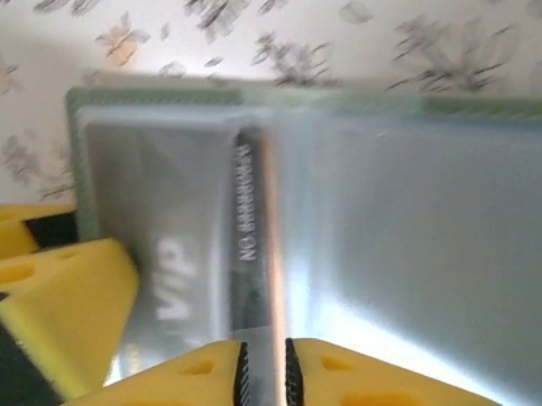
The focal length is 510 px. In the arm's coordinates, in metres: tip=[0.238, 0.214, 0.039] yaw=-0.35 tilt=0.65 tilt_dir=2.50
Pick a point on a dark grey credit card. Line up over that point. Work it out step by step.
Dark grey credit card: at (251, 234)
Going straight down, the gripper lands at: (335, 300)
Offset right in the image ≈ -0.018 m
Offset up in the image ≈ 0.014 m
Image right, in the arm's axes = (cos(yaw), sin(yaw)) = (cos(-0.35), sin(-0.35)) = (0.939, -0.343)
Image up, in the arm's axes = (-sin(yaw), cos(yaw)) = (0.343, 0.939)
Move = offset right · image right + offset up · image up = -0.018 · (0.939, -0.343) + 0.014 · (0.343, 0.939) = (-0.012, 0.019) m
New position = tip + move = (0.238, 0.214) + (-0.012, 0.019) = (0.226, 0.233) m
Distance to move = √((-0.012)² + 0.019²) = 0.022 m
Lined up before moving (within 0.02 m)? 0.022 ≥ 0.02, so no
